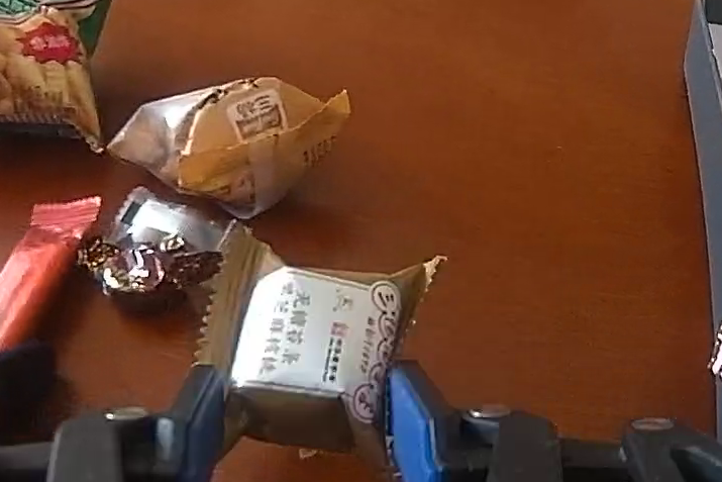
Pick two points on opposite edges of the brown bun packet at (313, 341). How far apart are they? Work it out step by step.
True size ≈ 3.5 cm
Endpoints: (297, 445), (325, 270)
Size in the image = √((325 − 297)² + (445 − 270)²) = 177 px
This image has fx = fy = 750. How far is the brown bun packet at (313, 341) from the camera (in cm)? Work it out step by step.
Depth = focal length × true size ÷ size in the image = 750 × 3.5 ÷ 177 = 14.8 cm
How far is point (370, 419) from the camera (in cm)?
13.3
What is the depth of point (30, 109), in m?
0.295
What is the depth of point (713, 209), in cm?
22.8
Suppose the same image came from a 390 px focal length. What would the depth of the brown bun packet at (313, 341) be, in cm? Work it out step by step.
Depth = focal length × true size ÷ size in the image = 390 × 3.5 ÷ 177 = 7.7 cm
